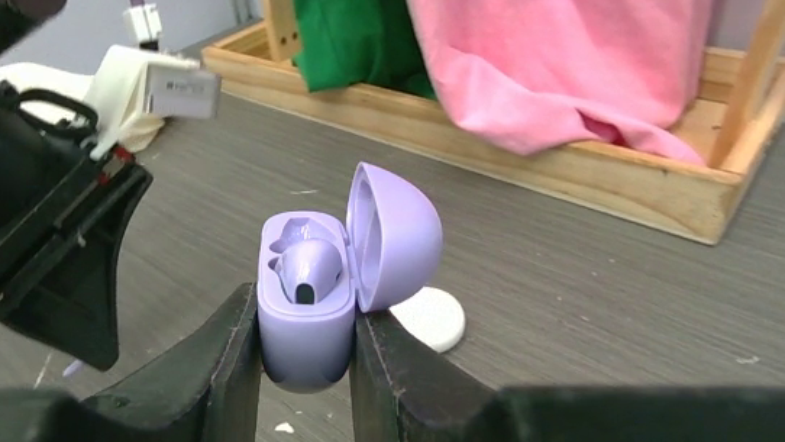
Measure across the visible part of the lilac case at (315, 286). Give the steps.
Real size ≈ 4.5 cm
Edge pixels: (262, 345), (409, 183)
Apparent size = sqrt((409 - 262)^2 + (345 - 183)^2) = 219 px
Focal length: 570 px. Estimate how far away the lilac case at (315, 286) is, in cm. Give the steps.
Distance from the camera = focal length * real size / apparent size = 570 * 4.5 / 219 = 11.7 cm
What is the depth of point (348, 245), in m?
0.13
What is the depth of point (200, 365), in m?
0.09
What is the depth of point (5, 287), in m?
0.26
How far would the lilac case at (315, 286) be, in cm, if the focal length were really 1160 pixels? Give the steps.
Distance from the camera = focal length * real size / apparent size = 1160 * 4.5 / 219 = 23.8 cm
